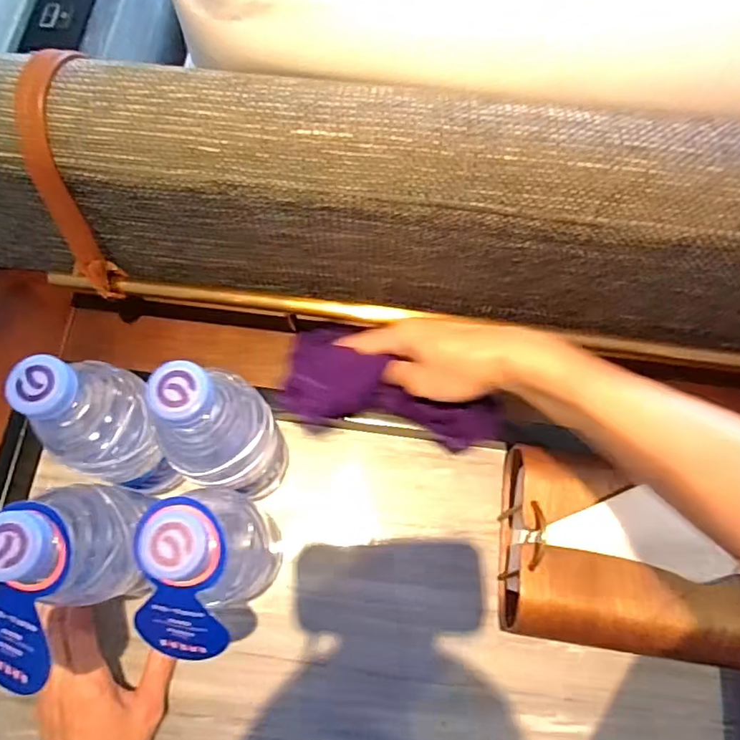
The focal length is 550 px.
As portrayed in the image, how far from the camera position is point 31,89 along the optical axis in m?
0.329

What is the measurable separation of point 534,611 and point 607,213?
0.852 feet

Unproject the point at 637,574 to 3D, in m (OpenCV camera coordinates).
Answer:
(0.177, 0.137, 0.385)

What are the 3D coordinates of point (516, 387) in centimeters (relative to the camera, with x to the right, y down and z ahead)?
(8.9, 1.0, 35.2)

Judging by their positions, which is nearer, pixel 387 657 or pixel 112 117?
pixel 112 117

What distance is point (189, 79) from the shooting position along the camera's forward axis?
1.110 ft

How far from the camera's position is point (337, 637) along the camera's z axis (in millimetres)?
407

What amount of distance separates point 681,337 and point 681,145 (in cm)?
21.0

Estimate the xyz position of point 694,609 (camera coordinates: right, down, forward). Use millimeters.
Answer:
(214, 160, 385)

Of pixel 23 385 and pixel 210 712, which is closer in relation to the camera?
pixel 23 385

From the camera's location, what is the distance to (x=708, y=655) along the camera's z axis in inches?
15.04

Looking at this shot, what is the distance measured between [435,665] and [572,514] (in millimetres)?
148

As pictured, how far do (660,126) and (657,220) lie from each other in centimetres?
5.4

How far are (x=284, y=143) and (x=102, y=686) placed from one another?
374 mm

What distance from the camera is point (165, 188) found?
35.8cm

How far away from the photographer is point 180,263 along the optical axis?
0.468m

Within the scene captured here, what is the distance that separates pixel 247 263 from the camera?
449 millimetres

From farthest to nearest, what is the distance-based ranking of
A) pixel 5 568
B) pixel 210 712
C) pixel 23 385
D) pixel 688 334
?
1. pixel 688 334
2. pixel 210 712
3. pixel 23 385
4. pixel 5 568

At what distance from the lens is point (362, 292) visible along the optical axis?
484 millimetres

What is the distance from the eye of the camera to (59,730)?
0.342 m

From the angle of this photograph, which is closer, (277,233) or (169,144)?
(169,144)

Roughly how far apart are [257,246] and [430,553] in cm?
26.9

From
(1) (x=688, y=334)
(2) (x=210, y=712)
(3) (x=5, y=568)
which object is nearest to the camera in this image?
(3) (x=5, y=568)
